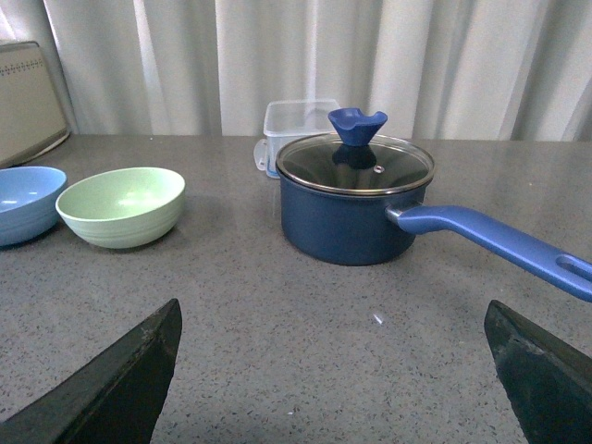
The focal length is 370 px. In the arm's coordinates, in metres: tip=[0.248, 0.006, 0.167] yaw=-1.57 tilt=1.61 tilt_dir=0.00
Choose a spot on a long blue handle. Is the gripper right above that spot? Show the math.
Long blue handle: pixel (564, 270)
Going straight down, the gripper lands: below the image
Error right in the image: about 0.158 m
Error up in the image: about 0.112 m
Image right, in the arm's axes = (cos(yaw), sin(yaw)) = (cos(-1.57), sin(-1.57)) = (0.001, -1.000)
Image up, in the arm's axes = (-sin(yaw), cos(yaw)) = (1.000, 0.001)
Move = error right * image right + error up * image up = 0.158 * (0.001, -1.000) + 0.112 * (1.000, 0.001) = (0.112, -0.158) m
Target = tip + move = (0.248, 0.006) + (0.112, -0.158) = (0.360, -0.152) m
Length of the move = sqrt(0.112^2 + (-0.158)^2) = 0.194 m
Lined up (within 0.02 m)? 0.194 >= 0.02, so no
